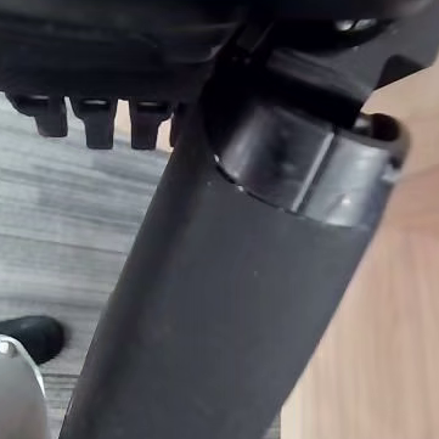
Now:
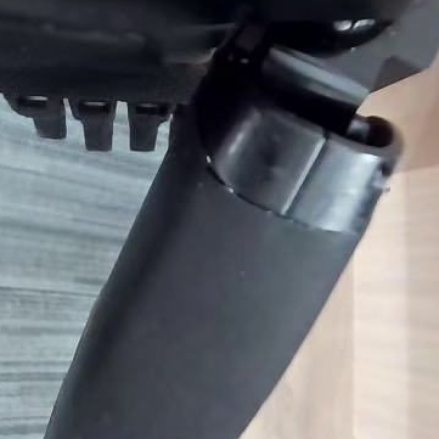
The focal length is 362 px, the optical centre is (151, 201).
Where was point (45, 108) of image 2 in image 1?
on the gripper
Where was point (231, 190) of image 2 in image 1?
moved
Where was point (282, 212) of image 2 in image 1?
moved
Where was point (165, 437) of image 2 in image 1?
moved
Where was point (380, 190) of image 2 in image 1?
on the gripper
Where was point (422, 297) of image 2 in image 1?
out of view
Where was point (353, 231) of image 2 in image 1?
on the gripper
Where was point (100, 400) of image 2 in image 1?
on the gripper
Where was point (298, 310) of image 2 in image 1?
on the gripper
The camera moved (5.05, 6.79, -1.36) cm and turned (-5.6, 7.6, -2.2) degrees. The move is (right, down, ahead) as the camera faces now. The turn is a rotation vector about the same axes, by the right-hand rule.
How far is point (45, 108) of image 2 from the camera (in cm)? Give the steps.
Match in image 1: it moves with the camera, so can't triangulate
Depth ≈ 11.7 cm
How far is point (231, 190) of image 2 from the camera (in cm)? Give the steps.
Match in image 1: it moved, so can't triangulate
Depth ≈ 4.8 cm
